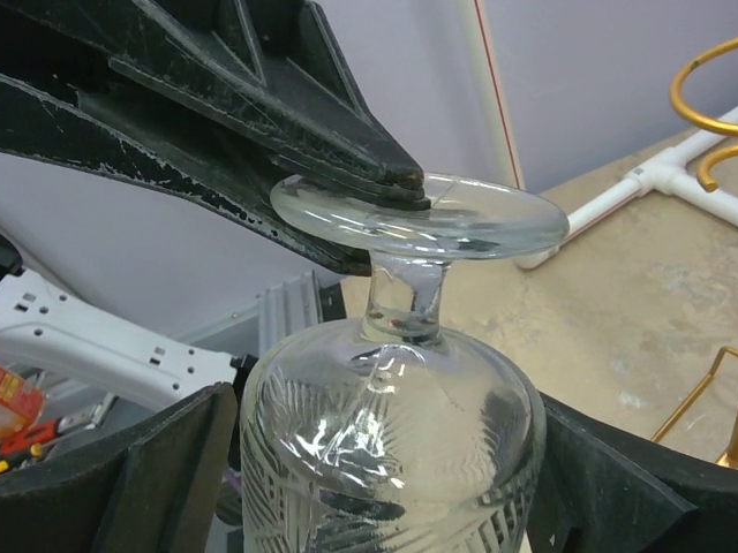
**Question:** Checking: how far is the spot at pixel <171, 510> from my camera right now? Round it.
**Answer:** 4 inches

**Question:** What depth would a depth sensor at the camera report for the spot at pixel <246, 65>?
(A) 13 inches
(B) 7 inches
(C) 2 inches
(D) 4 inches
**Answer:** D

**Question:** The spot at pixel <562, 353> is how far from the camera?
(A) 20 inches
(B) 44 inches
**Answer:** A

